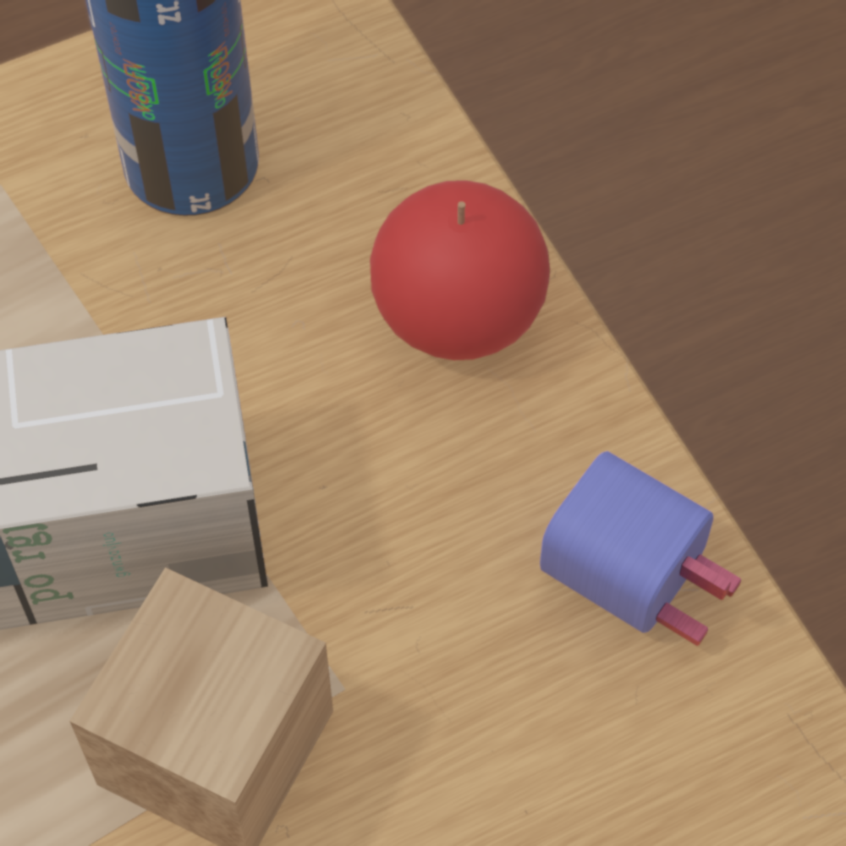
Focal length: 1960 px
[request] Next: pixel (210, 279) or the cube at (206, 711), which is closer to the camera?
[reply] The cube at (206, 711).
[request] How far is the charger at (633, 547) to the cube at (206, 711)?
[reply] 15.1 cm.
[request] Range to pixel (842, 535)?
[reply] 165.6 cm.
[request] How far into the scene is the charger at (633, 547), counting from the camera?
[reply] 64.3 cm.
